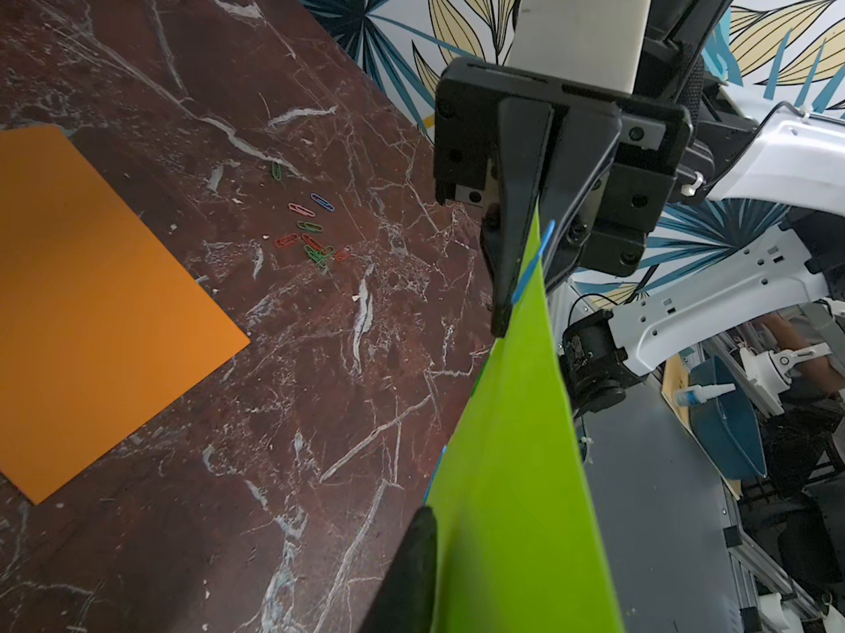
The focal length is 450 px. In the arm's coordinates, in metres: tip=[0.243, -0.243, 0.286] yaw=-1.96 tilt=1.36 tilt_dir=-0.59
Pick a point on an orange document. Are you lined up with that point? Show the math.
Orange document: pixel (24, 302)
Spot straight below the gripper: below the image
Error right in the image ≈ -0.136 m
Error up in the image ≈ 0.153 m
Image right, in the arm's axes = (cos(yaw), sin(yaw)) = (cos(-1.96), sin(-1.96)) = (-0.379, -0.925)
Image up, in the arm's axes = (-sin(yaw), cos(yaw)) = (0.925, -0.379)
Move = error right * image right + error up * image up = -0.136 * (-0.379, -0.925) + 0.153 * (0.925, -0.379) = (0.193, 0.068) m
Target = tip + move = (0.243, -0.243) + (0.193, 0.068) = (0.436, -0.175) m
Length of the move = sqrt(0.193^2 + 0.068^2) = 0.205 m
Lined up (within 0.02 m)? 0.205 >= 0.02, so no
